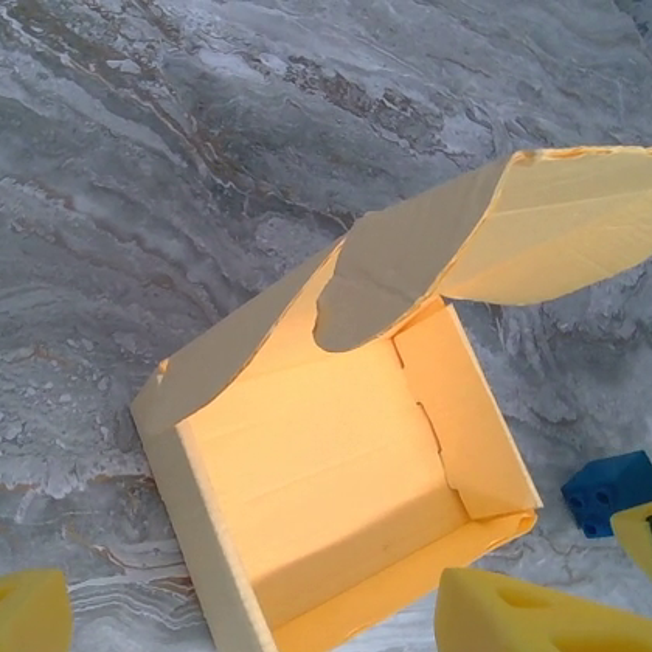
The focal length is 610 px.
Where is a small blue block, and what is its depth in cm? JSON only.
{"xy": [620, 482], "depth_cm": 32.3}
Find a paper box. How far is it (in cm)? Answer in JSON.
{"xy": [331, 446], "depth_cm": 27.6}
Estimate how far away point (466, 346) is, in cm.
27.6
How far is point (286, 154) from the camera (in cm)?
32.4
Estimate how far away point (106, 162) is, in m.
0.271
